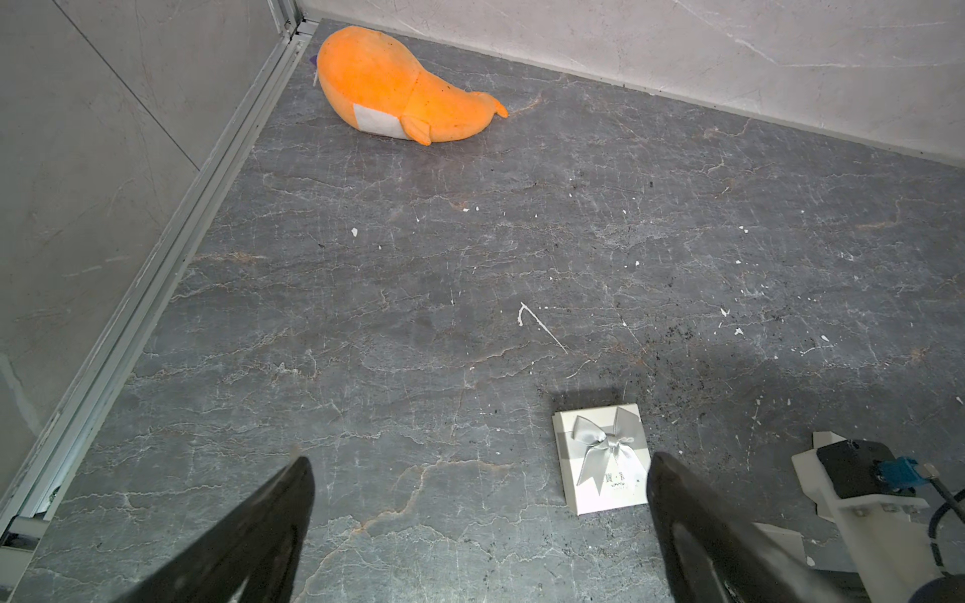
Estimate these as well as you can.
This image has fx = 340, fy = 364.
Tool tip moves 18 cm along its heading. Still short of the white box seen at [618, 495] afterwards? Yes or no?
no
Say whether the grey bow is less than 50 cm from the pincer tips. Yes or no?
yes
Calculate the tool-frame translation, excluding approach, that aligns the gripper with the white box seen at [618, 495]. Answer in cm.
11.3 cm right and 18.2 cm down
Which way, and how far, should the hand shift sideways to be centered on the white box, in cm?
11.3 cm right
